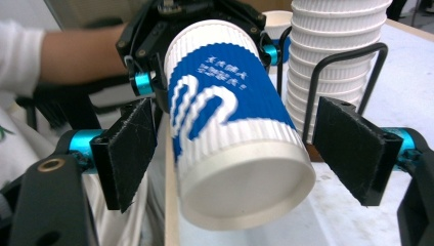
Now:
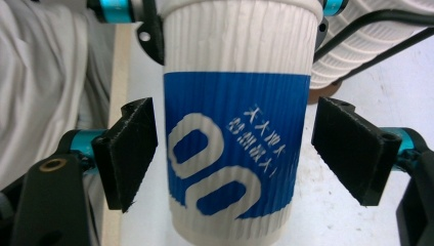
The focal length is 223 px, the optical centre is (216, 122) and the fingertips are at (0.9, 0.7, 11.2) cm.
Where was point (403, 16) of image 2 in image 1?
[343, 55]
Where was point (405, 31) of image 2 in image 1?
[360, 65]
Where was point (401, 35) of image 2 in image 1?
[361, 69]
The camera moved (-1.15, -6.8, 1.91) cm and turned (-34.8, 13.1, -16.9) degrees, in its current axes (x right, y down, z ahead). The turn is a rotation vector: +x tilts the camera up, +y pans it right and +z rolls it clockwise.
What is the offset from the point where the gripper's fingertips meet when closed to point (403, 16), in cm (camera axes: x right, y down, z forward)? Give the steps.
In image 1: (343, 55)
Lens distortion: small
Without the rotation = (343, 55) rotated by (34.8, -13.1, 16.9) degrees = (356, -73)
Disparity in y = -73 - 16 = -89 px
Pixels from centre = -73 - 122 = -195 px
Depth = (focal length * move down - pixels from centre * move ahead) / disparity = (223 * (-6.8) - (-195) * 1.91) / (-89) = (-1516.4 - (-372.45)) / (-89) = -1143.95 / (-89) = 12.9 cm
Right of the camera = (x - centre x) * depth / focal length = (403 - 216) * 12.9 / 223 = 10.8 cm
Down from the camera = (y - centre y) * depth / focal length = (16 - 122) * 12.9 / 223 = -6.1 cm
Offset = (right, down, depth) - fingertips = (10.8, -6.1, 12.9) - (0.9, 0.7, 11.2) = (9.9, -6.8, 1.7) cm
Between the fingers? no
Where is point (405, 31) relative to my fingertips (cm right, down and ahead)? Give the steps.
In image 1: (360, 65)
Lens distortion: small
Without the rotation = (360, 65) rotated by (34.8, -13.1, 16.9) degrees = (363, -50)
Disparity in y = -50 - 31 = -81 px
Pixels from centre = -50 - 122 = -172 px
Depth = (focal length * move down - pixels from centre * move ahead) / disparity = (223 * (-6.8) - (-172) * 1.91) / (-81) = (-1516.4 - (-328.52)) / (-81) = -1187.88 / (-81) = 14.7 cm
Right of the camera ~ 12.6 cm
Down from the camera ~ -6.1 cm
Offset = (right, down, depth) - fingertips = (12.6, -6.1, 14.7) - (0.9, 0.7, 11.2) = (11.7, -6.8, 3.5) cm
Between the fingers? no
